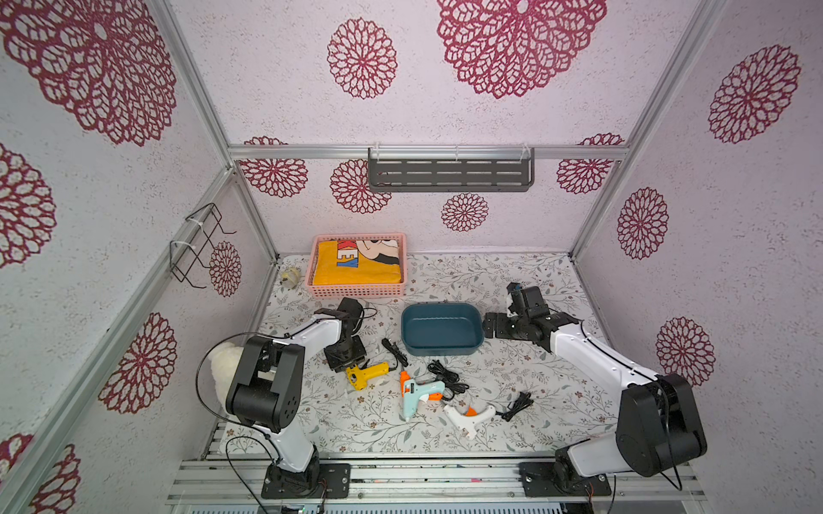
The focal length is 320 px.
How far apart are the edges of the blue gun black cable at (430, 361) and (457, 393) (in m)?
0.116
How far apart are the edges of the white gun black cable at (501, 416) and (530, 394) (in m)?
0.107
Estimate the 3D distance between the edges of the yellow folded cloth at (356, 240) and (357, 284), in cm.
19.5
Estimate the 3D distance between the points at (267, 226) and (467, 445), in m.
0.989
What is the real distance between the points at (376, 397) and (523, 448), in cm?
40.2
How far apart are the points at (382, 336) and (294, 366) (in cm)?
53.7
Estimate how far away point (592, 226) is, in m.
1.155
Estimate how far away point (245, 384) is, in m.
0.485
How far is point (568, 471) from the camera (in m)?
0.662
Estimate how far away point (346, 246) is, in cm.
117.0
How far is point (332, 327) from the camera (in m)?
0.660
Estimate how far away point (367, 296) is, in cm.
109.7
